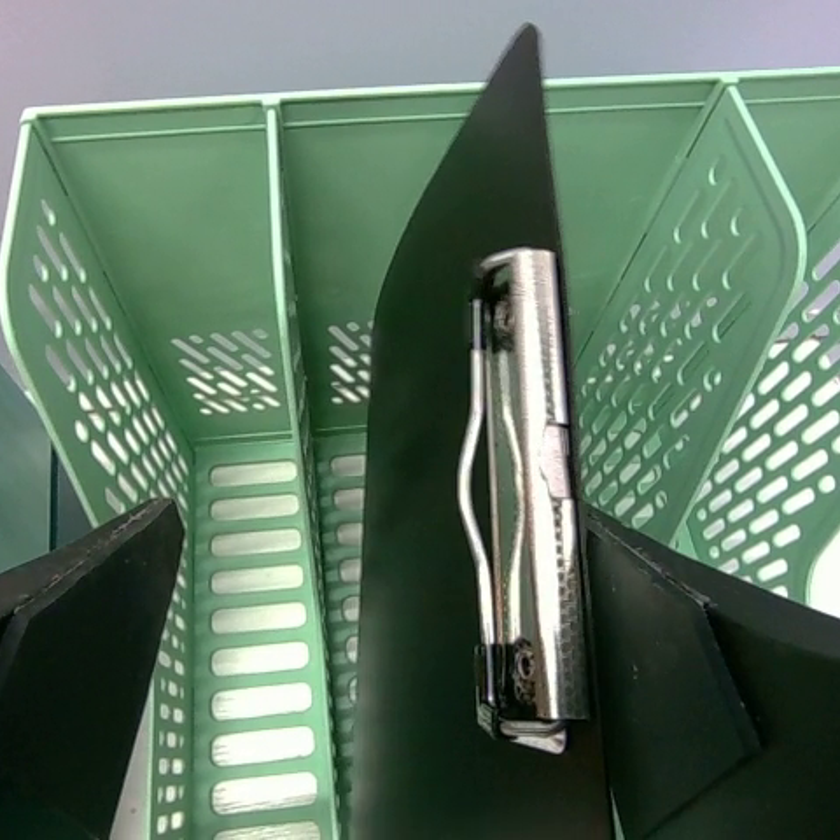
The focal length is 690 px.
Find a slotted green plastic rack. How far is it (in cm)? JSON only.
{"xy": [198, 245], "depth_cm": 28.5}
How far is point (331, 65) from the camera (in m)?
0.31
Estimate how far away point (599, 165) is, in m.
0.27
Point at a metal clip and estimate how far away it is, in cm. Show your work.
Position in the image: (532, 686)
Edge pixels: (503, 255), (532, 746)
Apparent span = √((532 - 503)² + (746 - 255)²) = 492 px
Real span ≈ 8.8 cm
Depth = focal length · real span / apparent span = 690 · 8.8 / 492 = 12.3 cm
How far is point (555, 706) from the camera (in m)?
0.11
